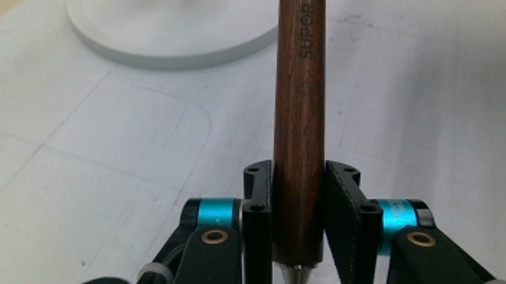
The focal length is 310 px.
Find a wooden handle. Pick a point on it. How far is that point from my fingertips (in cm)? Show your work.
Where the fingertips would meet: at (294, 193), depth ≈ 11.4 cm
Wooden handle: at (300, 55), depth ≈ 9.6 cm
Ahead = object depth − fingertip depth = 9.6 − 11.4 = -1.8 cm
Right of the fingertips ≈ 0.0 cm
Down from the fingertips ≈ -4.4 cm
Distance = √(ahead² + right² + down²) = √((-1.8)² + 0.0² + (-4.4)²) = 4.8 cm
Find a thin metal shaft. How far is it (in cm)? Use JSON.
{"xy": [296, 273], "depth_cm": 8.8}
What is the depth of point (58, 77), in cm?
23.4
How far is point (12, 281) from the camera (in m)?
0.156
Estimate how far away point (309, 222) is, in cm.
8.7
